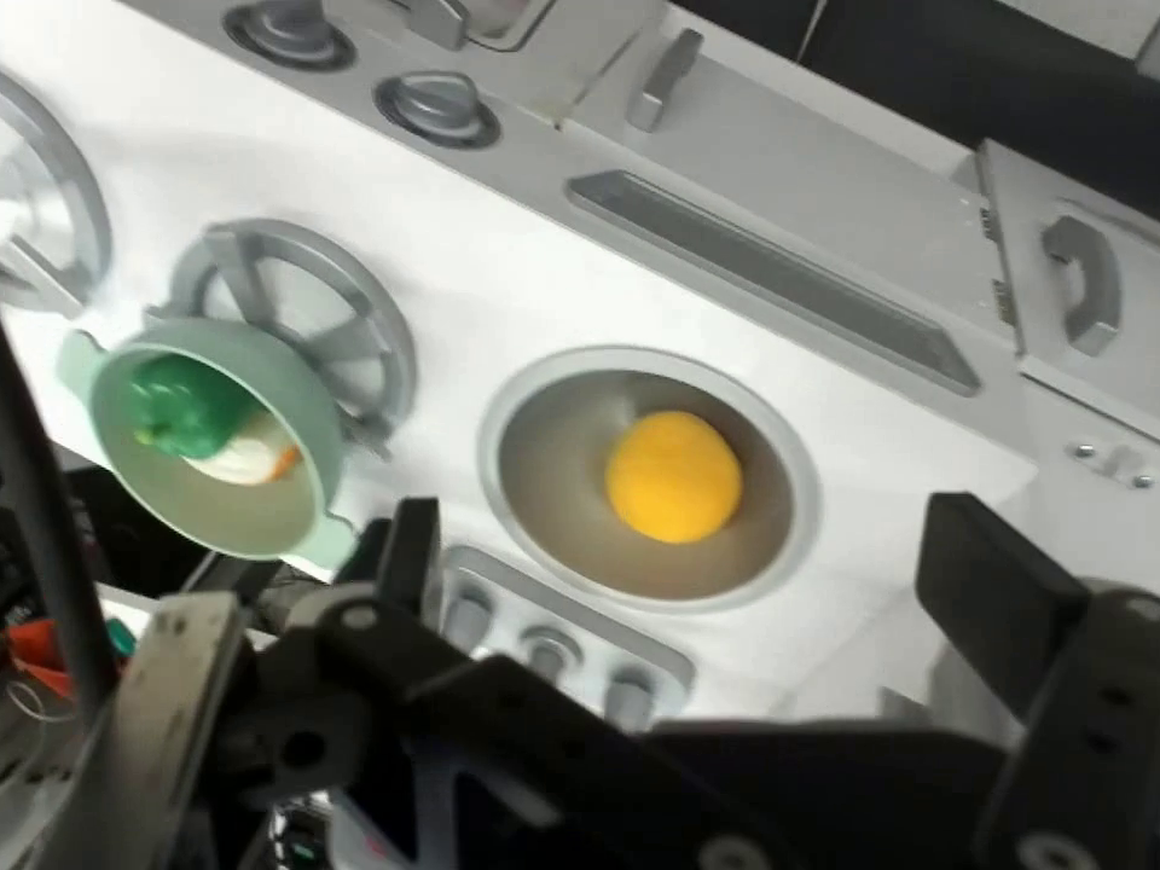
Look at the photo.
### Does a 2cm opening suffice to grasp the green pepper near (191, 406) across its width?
no

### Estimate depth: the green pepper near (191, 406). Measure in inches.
14.5in or so.

